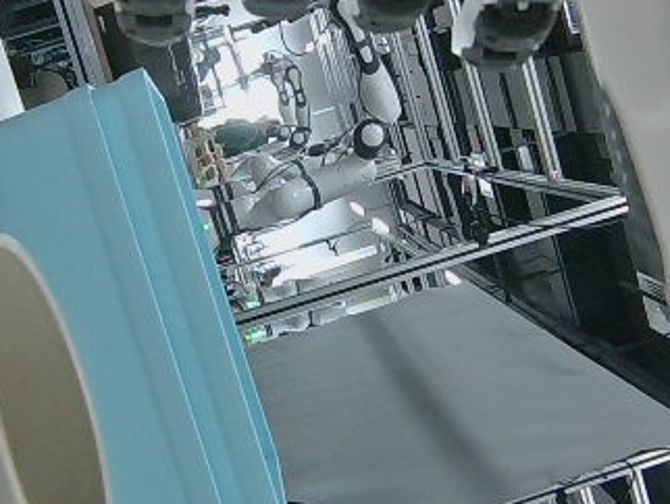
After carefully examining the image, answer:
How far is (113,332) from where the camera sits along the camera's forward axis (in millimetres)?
566

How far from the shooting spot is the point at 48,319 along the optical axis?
230mm

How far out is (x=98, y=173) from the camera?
21.89 inches

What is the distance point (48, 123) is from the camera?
21.75 inches

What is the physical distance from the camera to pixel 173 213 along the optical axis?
0.57 meters

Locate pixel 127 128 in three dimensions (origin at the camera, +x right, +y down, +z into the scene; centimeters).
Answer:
(-12.2, -7.3, 56.0)

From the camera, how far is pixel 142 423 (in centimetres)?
57.4

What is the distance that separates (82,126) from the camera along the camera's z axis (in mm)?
553

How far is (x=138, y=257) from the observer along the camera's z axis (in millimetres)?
562

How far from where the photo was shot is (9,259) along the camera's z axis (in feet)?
0.66
